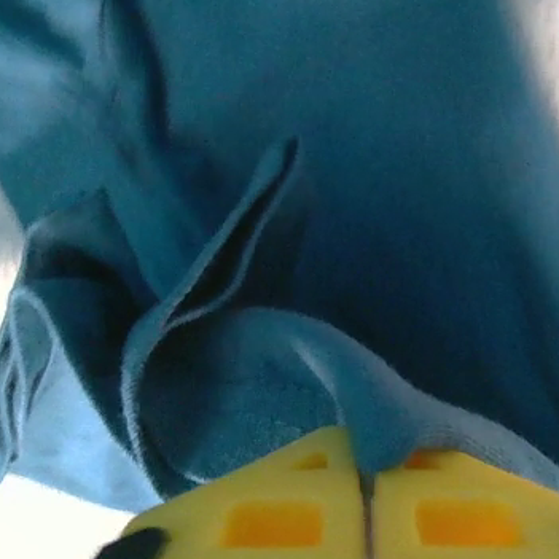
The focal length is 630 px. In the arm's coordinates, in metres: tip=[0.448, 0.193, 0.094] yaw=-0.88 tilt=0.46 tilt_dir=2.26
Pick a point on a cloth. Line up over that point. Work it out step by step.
Cloth: pixel (234, 75)
Going straight down, the gripper lands at: (503, 246)
Gap right in the image ≈ -0.074 m
Gap up in the image ≈ 0.036 m
Image right, in the arm's axes = (cos(yaw), sin(yaw)) = (cos(-0.88), sin(-0.88)) = (0.637, -0.771)
Image up, in the arm's axes = (-sin(yaw), cos(yaw)) = (0.771, 0.637)
Move = gap right × image right + gap up × image up = -0.074 × (0.637, -0.771) + 0.036 × (0.771, 0.637) = (-0.019, 0.080) m
Target = tip + move = (0.448, 0.193) + (-0.019, 0.080) = (0.429, 0.273) m
Distance to move = √((-0.019)² + 0.080²) = 0.082 m
Lined up to begin with (within 0.02 m)? 0.082 ≥ 0.02, so no
